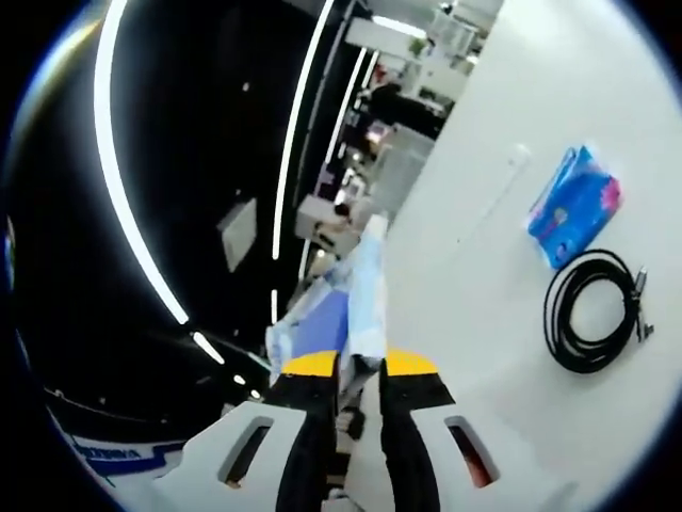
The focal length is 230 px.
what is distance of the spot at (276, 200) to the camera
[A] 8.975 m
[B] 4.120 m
[B] 4.120 m
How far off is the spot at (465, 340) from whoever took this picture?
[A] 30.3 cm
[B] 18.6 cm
[A] 30.3 cm
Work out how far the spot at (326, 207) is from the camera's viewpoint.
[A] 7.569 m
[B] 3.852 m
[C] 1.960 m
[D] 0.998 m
[B] 3.852 m
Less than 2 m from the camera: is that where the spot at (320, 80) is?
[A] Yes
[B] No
[B] No
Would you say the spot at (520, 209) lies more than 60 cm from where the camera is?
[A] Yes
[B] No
[B] No
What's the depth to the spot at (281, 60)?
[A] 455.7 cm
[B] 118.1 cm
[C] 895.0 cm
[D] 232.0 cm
[D] 232.0 cm
